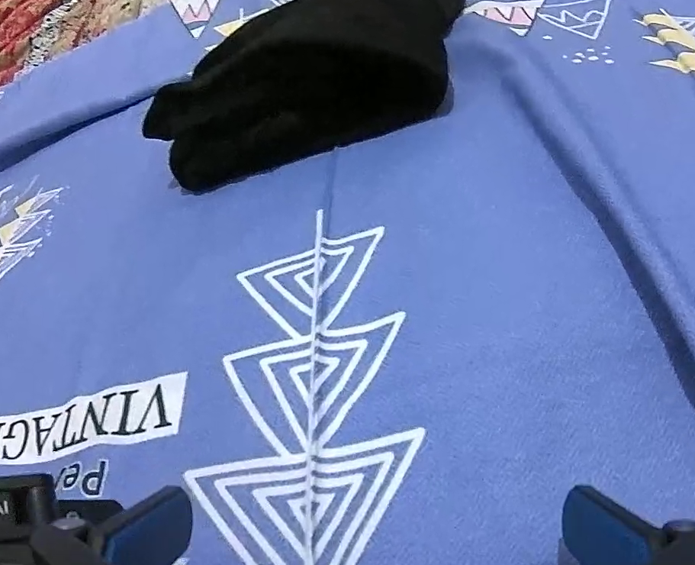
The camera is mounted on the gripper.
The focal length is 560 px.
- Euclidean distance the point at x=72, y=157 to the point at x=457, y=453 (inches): 20.6
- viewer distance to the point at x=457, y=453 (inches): 7.2
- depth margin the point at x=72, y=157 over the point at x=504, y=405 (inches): 14.0
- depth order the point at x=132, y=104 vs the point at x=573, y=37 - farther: point at x=132, y=104
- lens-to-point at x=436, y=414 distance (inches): 7.8
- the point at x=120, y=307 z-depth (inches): 12.7
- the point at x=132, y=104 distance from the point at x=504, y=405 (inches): 21.8
